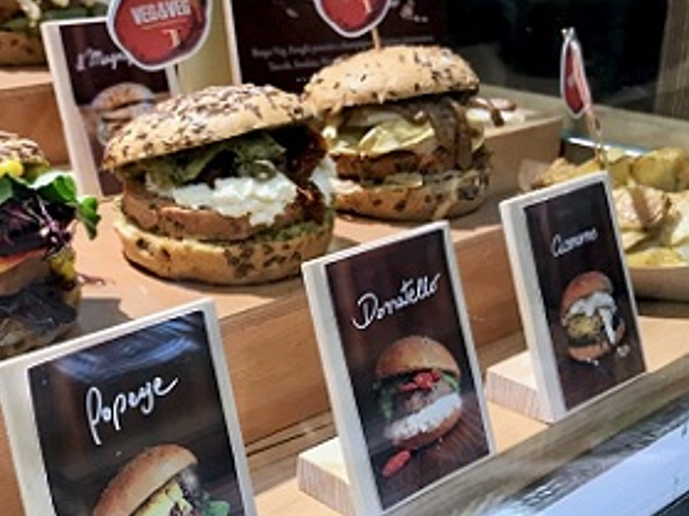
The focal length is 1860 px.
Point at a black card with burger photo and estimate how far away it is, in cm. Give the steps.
Position in the image: (398, 364)
Opposite edges: (386, 240), (411, 495)
Size in pixels = √((411 − 386)² + (495 − 240)²) = 256 px
Real size ≈ 10.3 cm
Distance = focal length × real size / size in pixels = 1860 × 10.3 / 256 = 74.8 cm
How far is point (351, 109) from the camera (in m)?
0.959
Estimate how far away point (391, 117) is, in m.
0.945
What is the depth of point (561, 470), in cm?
81.3
